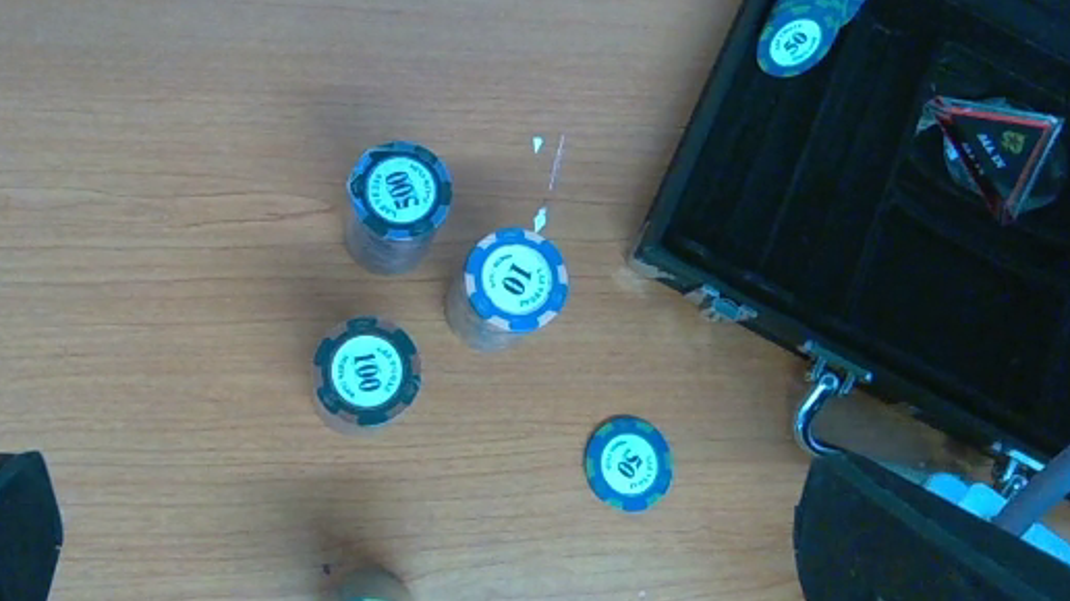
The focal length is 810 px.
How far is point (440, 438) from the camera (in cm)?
35.7
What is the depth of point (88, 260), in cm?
36.1
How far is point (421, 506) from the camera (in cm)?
34.8
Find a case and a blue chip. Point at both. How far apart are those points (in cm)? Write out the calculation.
Case: pixel (809, 218), depth ≈ 39.4 cm
Blue chip: pixel (629, 465), depth ≈ 36.0 cm
Difference in the image plane ≈ 14.6 cm
Depth difference = 39.4 − 36.0 = 3.4 cm
Distance = √(difference in the image plane² + depth difference²) = √(14.6² + 3.4²) = 15.0 cm
